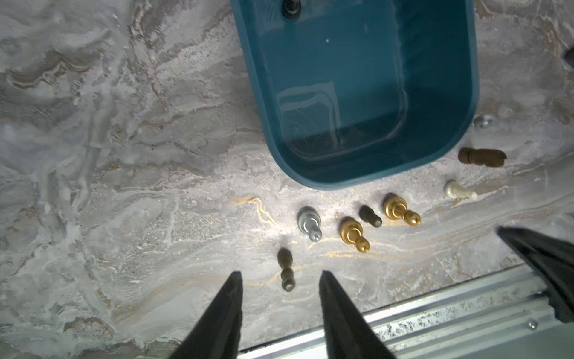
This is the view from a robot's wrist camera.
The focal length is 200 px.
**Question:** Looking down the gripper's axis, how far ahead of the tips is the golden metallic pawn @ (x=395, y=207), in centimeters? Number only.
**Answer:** 11.1

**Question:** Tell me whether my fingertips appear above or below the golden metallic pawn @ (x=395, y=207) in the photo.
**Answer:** below

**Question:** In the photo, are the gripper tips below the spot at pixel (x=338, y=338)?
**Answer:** no

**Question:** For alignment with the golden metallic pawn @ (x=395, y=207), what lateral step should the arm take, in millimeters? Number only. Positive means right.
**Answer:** 119

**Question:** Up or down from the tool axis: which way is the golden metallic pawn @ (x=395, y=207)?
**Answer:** down

